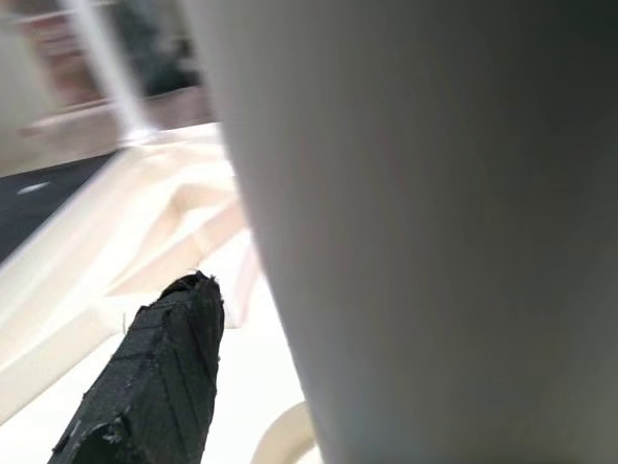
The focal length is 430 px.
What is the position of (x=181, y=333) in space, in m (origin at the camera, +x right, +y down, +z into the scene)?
(-0.024, 0.019, 0.079)

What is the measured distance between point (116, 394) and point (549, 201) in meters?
0.066

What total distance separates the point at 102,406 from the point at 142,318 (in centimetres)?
2.2

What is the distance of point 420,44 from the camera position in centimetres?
7.1

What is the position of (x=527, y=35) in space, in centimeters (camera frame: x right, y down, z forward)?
(2.6, -2.4, 5.1)

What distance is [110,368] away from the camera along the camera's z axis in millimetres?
70

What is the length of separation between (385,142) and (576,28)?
0.026 m

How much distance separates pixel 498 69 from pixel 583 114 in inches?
0.52

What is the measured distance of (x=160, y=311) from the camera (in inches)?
3.25

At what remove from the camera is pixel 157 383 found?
0.223ft

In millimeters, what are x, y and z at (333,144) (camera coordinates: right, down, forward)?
(4, -13, 63)

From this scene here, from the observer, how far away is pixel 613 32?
5.1 cm

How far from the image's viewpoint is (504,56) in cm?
5.2

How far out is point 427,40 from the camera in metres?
0.069

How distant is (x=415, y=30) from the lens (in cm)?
7.1

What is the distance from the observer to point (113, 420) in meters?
0.059

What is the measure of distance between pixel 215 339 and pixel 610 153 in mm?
79

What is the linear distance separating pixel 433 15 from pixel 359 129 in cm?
1.9
